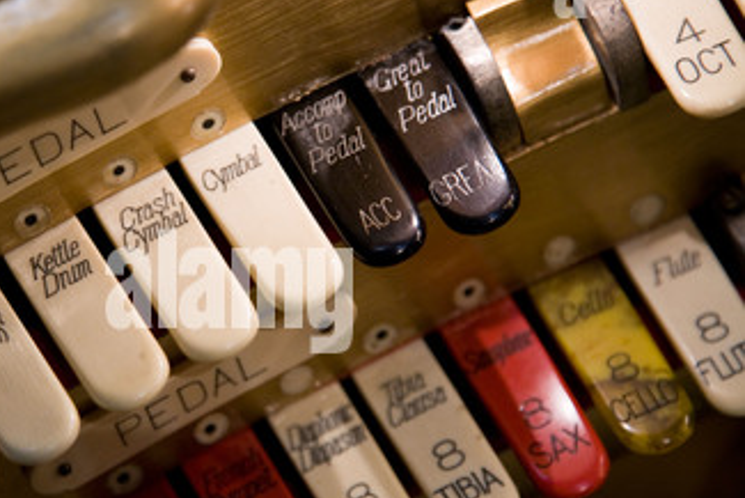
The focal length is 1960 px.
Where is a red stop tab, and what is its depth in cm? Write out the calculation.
Location: (528, 400)
Edge pixels: (473, 310), (587, 494)
Size in the image = sqrt((587 - 473)^2 + (494 - 310)^2) = 216 px
True size: about 4.2 cm
Depth = focal length * true size / size in the image = 1960 * 4.2 / 216 = 38.1 cm
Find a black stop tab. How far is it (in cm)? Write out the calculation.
Location: (443, 138)
Edge pixels: (393, 56), (496, 226)
Size in the image = sqrt((496 - 393)^2 + (226 - 56)^2) = 199 px
True size: about 3.4 cm
Depth = focal length * true size / size in the image = 1960 * 3.4 / 199 = 33.5 cm
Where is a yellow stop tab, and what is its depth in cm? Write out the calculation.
Location: (615, 359)
Edge pixels: (560, 274), (675, 448)
Size in the image = sqrt((675 - 560)^2 + (448 - 274)^2) = 209 px
True size: about 4.2 cm
Depth = focal length * true size / size in the image = 1960 * 4.2 / 209 = 39.4 cm
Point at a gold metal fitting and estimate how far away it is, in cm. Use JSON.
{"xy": [542, 53], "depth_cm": 34.9}
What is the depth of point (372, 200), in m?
0.34
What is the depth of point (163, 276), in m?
0.34
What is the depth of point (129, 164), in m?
0.34
